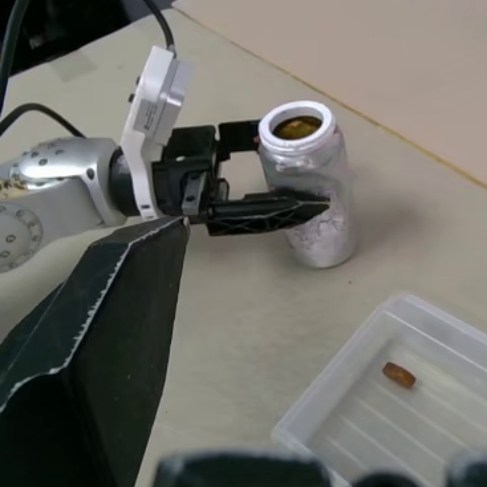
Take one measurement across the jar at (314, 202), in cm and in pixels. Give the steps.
Actual span ~ 11.4 cm
Edges: (290, 104), (331, 266)
Span in the image = sqrt((331 - 290)**2 + (266 - 104)**2) = 167 px
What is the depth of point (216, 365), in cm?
32.0
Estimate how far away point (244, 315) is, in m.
0.345
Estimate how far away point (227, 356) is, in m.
0.324
